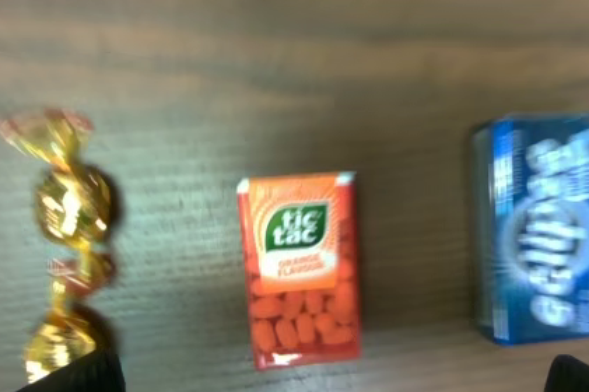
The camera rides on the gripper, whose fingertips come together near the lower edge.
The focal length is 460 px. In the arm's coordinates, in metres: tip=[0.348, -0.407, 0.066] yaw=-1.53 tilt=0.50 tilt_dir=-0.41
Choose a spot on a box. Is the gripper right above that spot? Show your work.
Box: pixel (537, 150)
Spot straight below the gripper: (297, 319)
Gap right in the image: about 0.080 m
Gap up in the image: about 0.058 m
Image right, in the arm's axes = (cos(yaw), sin(yaw)) = (cos(-1.53), sin(-1.53)) = (0.041, -0.999)
Image up, in the arm's axes = (-sin(yaw), cos(yaw)) = (0.999, 0.041)
Move = gap right * image right + gap up * image up = 0.080 * (0.041, -0.999) + 0.058 * (0.999, 0.041) = (0.061, -0.078) m
Target = tip + move = (0.348, -0.407) + (0.061, -0.078) = (0.409, -0.485) m
Distance to move = sqrt(0.061^2 + (-0.078)^2) = 0.099 m
Lined up (within 0.02 m)? 0.099 >= 0.02, so no
